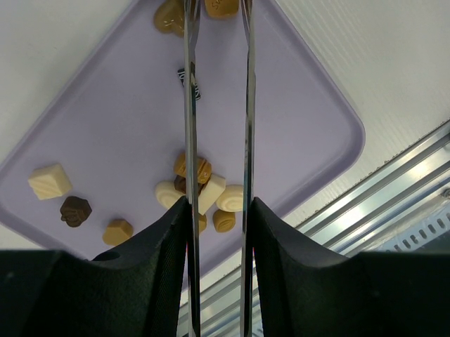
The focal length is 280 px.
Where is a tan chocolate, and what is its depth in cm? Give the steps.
Pixel: (223, 220)
Edge pixels: (213, 221), (235, 221)
Apparent size = 235 − 213 = 22 px
Actual size ≈ 2.2 cm
Distance from the camera = focal length × actual size ÷ apparent size = 280 × 2.2 ÷ 22 = 28.0 cm
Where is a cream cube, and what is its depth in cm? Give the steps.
Pixel: (49, 182)
Edge pixels: (42, 168), (56, 196)
Apparent size = √((56 − 42)² + (196 − 168)²) = 31 px
Actual size ≈ 2.8 cm
Distance from the camera = focal length × actual size ÷ apparent size = 280 × 2.8 ÷ 31 = 25.3 cm
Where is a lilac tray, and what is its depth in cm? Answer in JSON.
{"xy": [113, 128], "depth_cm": 23.6}
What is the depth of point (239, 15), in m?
0.204
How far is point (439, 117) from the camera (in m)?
0.253
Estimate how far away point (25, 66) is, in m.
0.211
